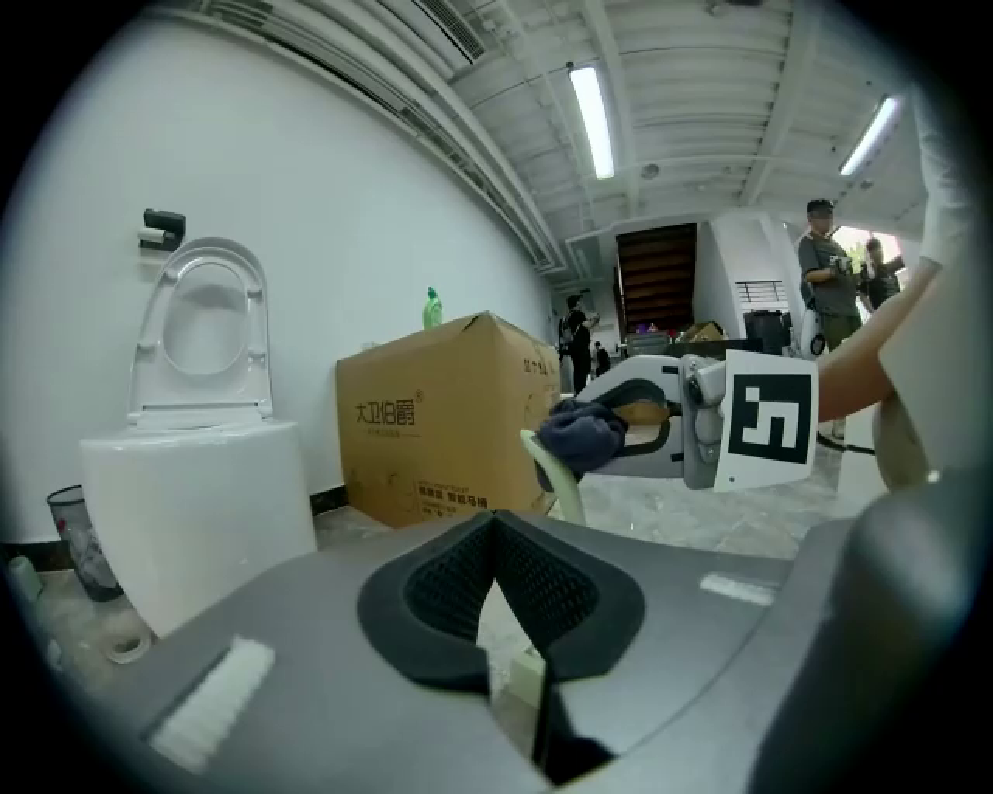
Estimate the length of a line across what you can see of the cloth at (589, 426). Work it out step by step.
Physical size ≈ 6.4 cm
Endpoints: (557, 458), (609, 408)
Size in pixels = sqrt((609 - 557)^2 + (458 - 408)^2) = 72 px
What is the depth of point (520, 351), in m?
0.61
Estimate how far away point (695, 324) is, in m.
2.40
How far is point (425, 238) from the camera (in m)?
1.39
